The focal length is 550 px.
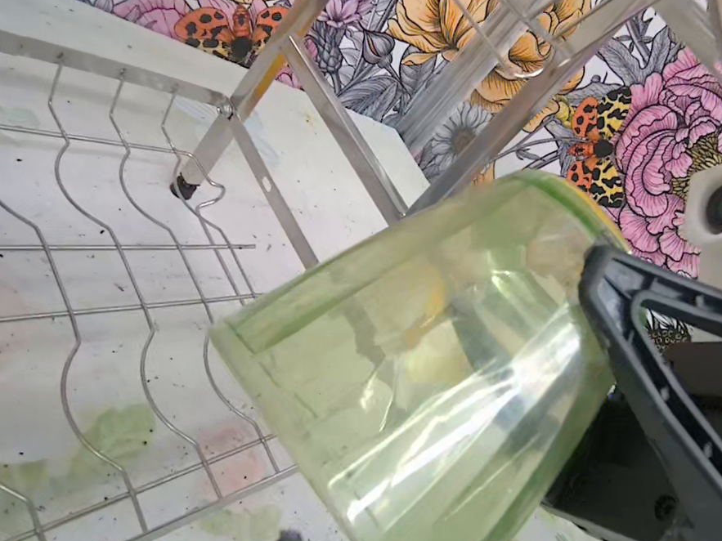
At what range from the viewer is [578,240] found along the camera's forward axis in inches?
5.25

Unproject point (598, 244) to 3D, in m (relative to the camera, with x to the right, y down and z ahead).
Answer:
(0.062, -0.006, 0.133)

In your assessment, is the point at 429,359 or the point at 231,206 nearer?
the point at 429,359

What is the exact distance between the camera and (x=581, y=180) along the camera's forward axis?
726 millimetres

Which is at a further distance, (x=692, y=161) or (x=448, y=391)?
(x=692, y=161)

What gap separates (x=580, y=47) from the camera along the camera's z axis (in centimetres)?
25.5

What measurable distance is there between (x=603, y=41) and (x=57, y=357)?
319mm

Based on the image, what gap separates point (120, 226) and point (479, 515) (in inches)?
13.88

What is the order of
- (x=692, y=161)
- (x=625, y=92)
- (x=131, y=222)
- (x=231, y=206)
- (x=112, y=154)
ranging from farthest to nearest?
(x=625, y=92), (x=692, y=161), (x=231, y=206), (x=112, y=154), (x=131, y=222)

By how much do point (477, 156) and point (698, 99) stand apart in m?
0.51

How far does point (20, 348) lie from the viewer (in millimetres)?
327

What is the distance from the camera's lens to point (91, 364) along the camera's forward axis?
0.34 m

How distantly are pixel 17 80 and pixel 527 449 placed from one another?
44.7 centimetres

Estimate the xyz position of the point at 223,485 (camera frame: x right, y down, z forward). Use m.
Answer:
(-0.072, 0.113, 0.342)

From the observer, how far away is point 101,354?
350mm

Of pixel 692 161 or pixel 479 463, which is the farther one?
pixel 692 161

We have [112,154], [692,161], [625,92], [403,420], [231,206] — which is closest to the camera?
[403,420]

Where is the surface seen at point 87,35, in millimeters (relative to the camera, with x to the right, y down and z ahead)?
(-220, -186, 526)

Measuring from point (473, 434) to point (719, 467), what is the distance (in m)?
0.06

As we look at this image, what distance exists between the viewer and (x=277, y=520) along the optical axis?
1.134ft

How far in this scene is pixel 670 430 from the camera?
118mm

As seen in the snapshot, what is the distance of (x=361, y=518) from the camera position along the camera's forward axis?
11.3 cm
